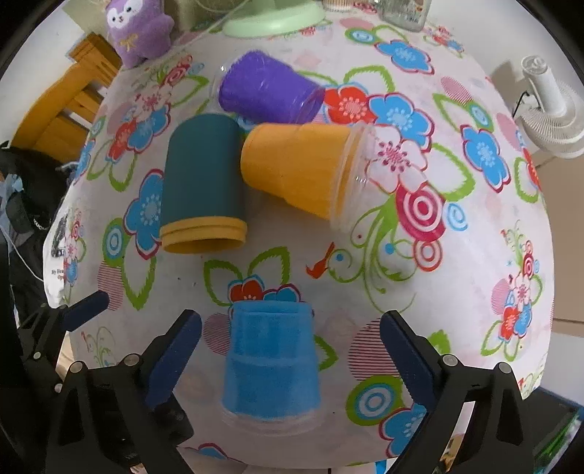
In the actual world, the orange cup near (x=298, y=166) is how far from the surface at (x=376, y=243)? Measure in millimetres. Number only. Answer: 90
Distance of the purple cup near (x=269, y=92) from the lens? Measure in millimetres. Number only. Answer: 140
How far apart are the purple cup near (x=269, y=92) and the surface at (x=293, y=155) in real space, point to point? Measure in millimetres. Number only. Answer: 69
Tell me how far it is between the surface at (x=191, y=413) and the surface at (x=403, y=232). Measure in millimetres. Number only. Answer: 271
